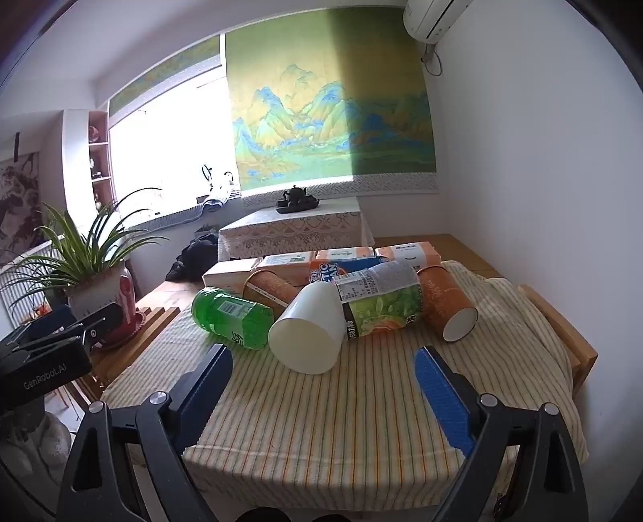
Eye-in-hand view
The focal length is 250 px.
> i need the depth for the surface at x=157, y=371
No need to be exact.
around 0.27m
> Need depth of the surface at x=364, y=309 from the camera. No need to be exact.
around 0.27m
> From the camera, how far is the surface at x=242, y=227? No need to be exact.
around 1.15m
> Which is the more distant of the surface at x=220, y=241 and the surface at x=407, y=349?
the surface at x=220, y=241
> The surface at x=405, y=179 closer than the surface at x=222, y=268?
no
